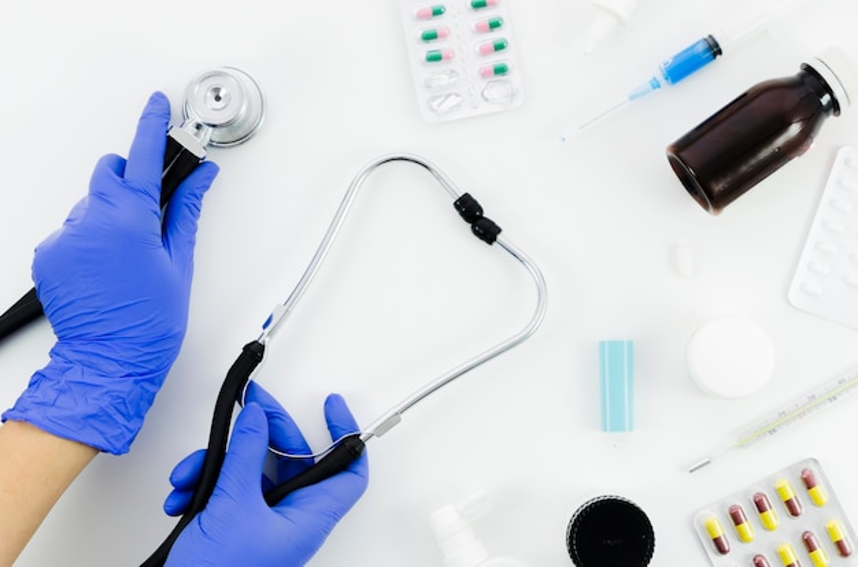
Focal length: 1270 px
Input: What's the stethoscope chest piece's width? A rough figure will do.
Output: about 4 cm
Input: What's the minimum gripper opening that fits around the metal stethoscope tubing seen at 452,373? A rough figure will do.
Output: about 13 cm
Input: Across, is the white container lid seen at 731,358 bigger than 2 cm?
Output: yes
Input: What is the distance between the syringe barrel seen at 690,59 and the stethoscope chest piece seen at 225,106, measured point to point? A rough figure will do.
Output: about 24 cm
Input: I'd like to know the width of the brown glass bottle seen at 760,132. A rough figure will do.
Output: about 4 cm
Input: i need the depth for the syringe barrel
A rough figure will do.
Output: about 66 cm
